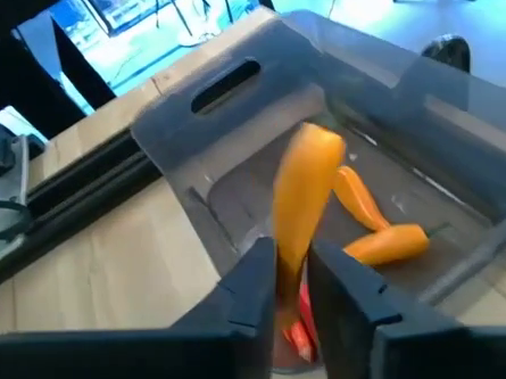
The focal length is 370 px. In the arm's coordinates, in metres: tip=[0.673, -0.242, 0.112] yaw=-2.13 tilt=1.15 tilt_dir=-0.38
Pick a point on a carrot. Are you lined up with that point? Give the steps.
Carrot: at (303, 200)
Spot straight below the gripper: (298, 253)
Gap right in the image ≈ 0.008 m
Gap up in the image ≈ 0.001 m
Image right, in the arm's axes = (cos(yaw), sin(yaw)) = (cos(-2.13), sin(-2.13)) = (-0.531, -0.848)
Image up, in the arm's axes = (-sin(yaw), cos(yaw)) = (0.848, -0.531)
Move = gap right · image right + gap up · image up = 0.008 · (-0.531, -0.848) + 0.001 · (0.848, -0.531) = (-0.003, -0.007) m
Target = tip + move = (0.673, -0.242) + (-0.003, -0.007) = (0.670, -0.249) m
Distance to move = √((-0.003)² + (-0.007)²) = 0.008 m
Lined up (within 0.02 m)? 0.008 < 0.02, so yes
